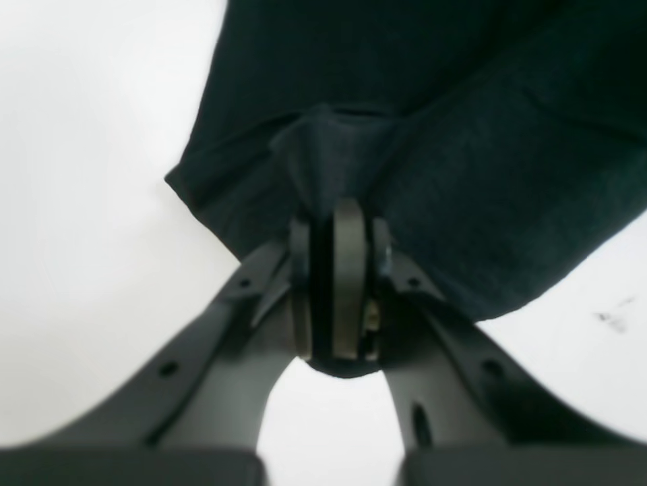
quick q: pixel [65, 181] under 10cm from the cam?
No.
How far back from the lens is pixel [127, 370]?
22.3cm.
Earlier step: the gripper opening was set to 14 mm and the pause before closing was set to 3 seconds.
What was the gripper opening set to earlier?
The gripper opening was set to 14 mm.
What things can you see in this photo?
A dark cloth, a white surface and the gripper's fingers are in view.
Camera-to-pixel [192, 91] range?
19.6cm.
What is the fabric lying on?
A plain white surface.
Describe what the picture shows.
A robot or hand-held gripper is pinching a fold of dark fabric over a white surface.
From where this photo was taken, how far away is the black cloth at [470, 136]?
14.4cm.
